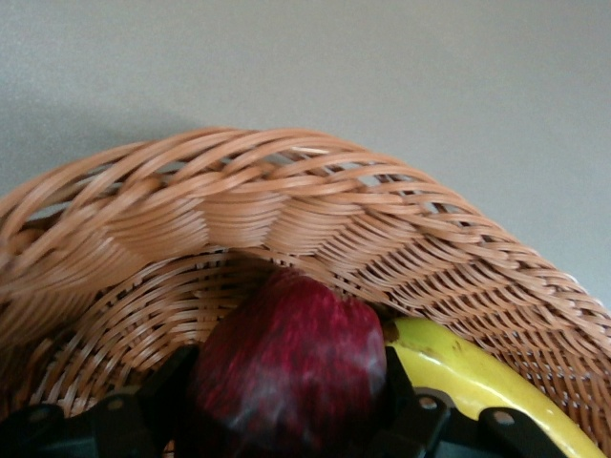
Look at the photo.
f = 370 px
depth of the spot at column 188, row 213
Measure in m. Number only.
0.107

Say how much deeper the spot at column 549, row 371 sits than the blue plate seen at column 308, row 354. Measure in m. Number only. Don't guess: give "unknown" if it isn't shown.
unknown

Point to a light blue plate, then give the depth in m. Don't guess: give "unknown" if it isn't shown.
unknown

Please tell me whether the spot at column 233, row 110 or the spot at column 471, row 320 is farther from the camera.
spot at column 471, row 320

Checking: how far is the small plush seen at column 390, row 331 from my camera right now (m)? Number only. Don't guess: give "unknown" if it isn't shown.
unknown

